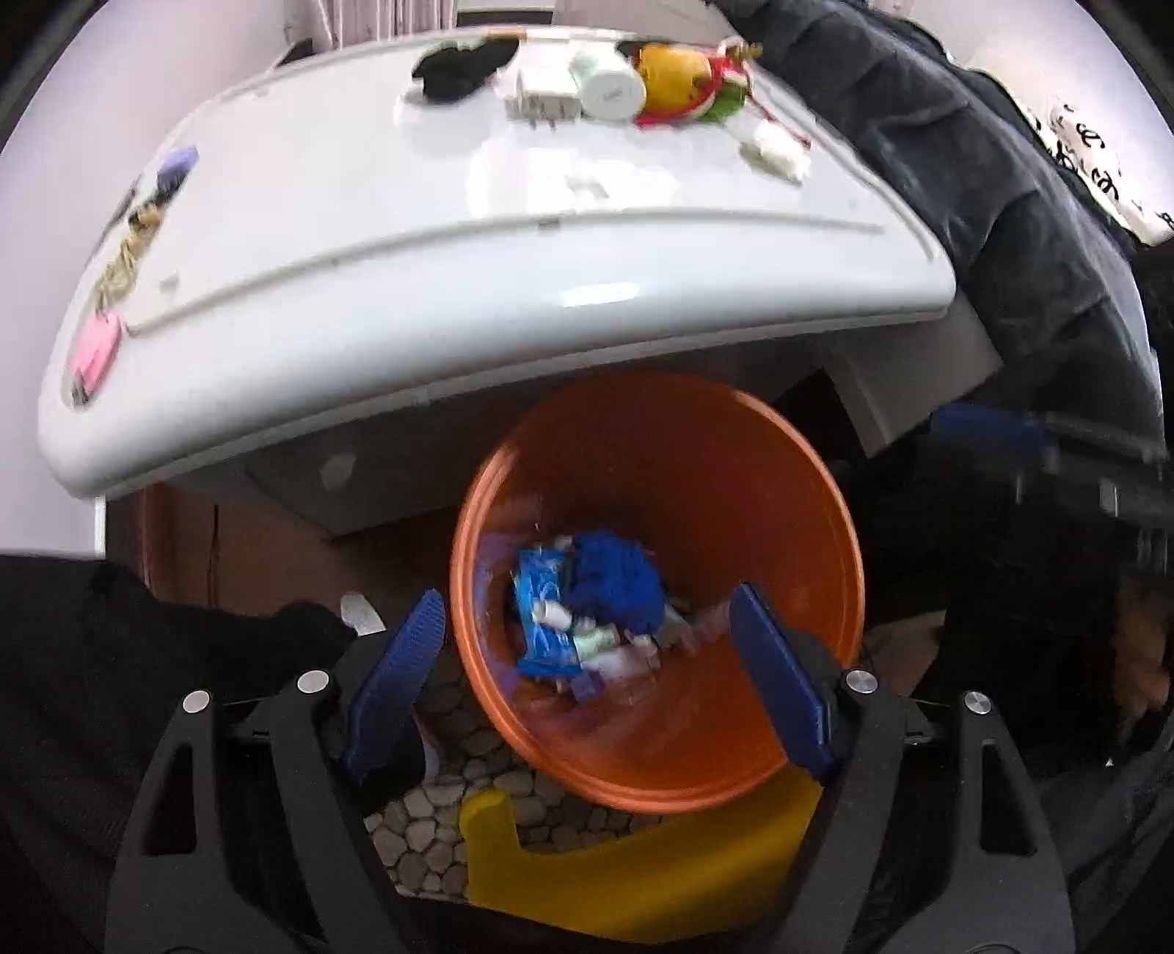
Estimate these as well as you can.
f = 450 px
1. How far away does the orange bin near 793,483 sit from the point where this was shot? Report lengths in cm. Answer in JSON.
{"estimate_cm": 26.7}
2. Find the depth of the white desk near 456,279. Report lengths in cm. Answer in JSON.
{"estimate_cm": 15.9}
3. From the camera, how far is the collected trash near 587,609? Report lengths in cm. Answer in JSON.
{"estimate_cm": 38.7}
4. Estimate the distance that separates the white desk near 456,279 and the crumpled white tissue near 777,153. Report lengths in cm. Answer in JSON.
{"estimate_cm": 25.0}
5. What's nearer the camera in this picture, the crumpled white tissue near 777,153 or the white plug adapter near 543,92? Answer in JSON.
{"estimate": "white plug adapter"}
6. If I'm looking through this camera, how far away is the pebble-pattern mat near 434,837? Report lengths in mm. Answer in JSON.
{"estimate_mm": 339}
